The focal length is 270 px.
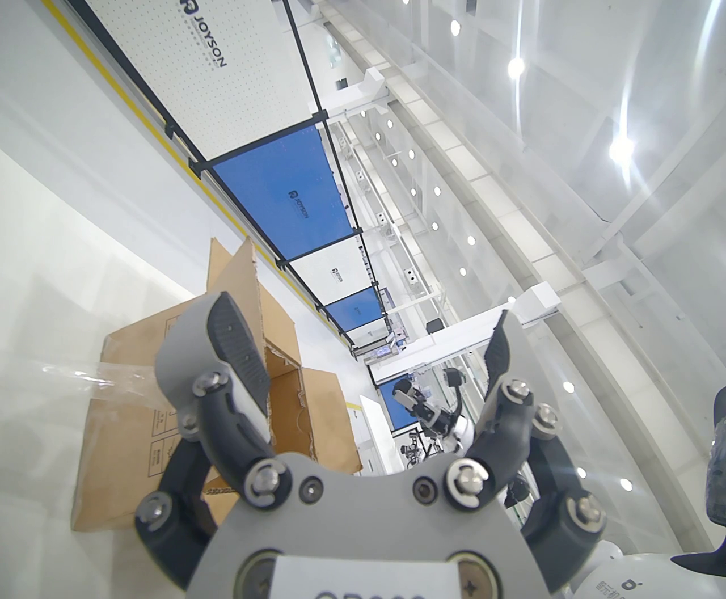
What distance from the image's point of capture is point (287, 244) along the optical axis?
10.795ft

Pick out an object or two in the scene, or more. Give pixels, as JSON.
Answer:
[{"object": "box", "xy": [169, 413]}]

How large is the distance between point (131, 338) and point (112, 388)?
0.07m

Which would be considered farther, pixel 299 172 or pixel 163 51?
pixel 299 172

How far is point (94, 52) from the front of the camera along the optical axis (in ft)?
4.46

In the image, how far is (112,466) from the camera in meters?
0.25

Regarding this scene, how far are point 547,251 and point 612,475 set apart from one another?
5.95m

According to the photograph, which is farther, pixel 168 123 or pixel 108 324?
pixel 168 123

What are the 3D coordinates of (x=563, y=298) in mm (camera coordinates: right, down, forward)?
(4887, -36, 6732)

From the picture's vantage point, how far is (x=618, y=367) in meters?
6.00

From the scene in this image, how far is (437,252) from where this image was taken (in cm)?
973.1

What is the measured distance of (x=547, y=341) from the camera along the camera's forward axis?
7607 mm

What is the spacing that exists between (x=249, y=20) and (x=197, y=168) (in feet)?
3.70

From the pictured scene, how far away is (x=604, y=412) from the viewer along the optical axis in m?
6.78

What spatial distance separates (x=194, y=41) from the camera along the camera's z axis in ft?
5.05

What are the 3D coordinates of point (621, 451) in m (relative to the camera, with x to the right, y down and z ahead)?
(6.415, 3.896, 6.394)

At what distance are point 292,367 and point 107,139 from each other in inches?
67.55

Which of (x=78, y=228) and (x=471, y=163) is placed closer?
(x=78, y=228)
